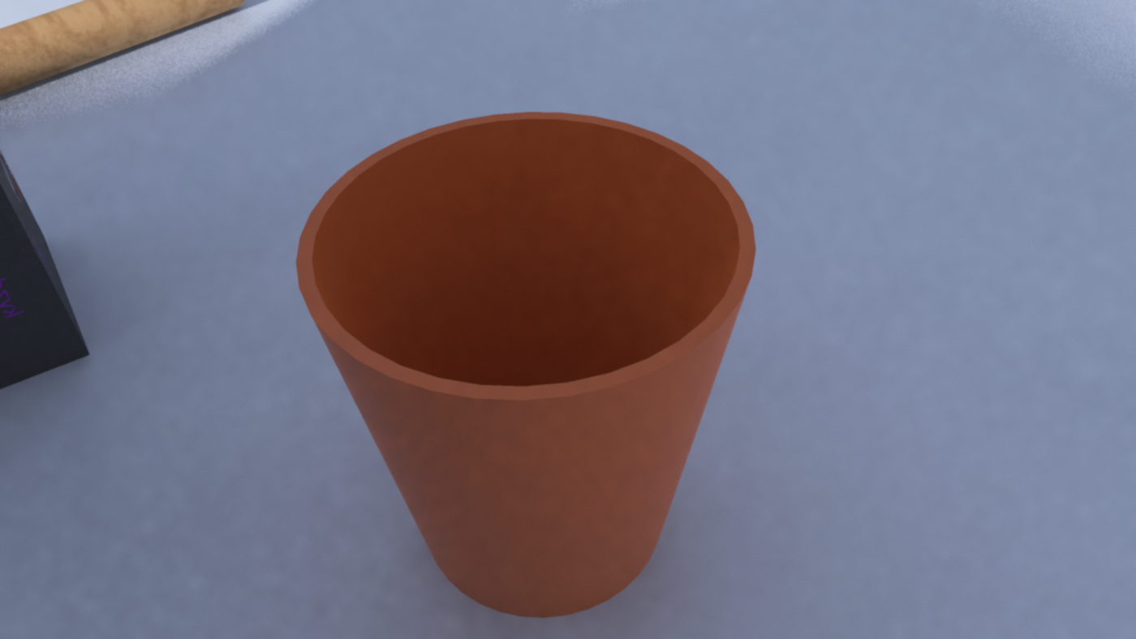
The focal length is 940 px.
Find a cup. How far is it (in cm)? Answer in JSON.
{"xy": [524, 303], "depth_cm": 24.2}
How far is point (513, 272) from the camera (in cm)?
23.6
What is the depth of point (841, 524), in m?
0.242
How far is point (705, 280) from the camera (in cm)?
20.3
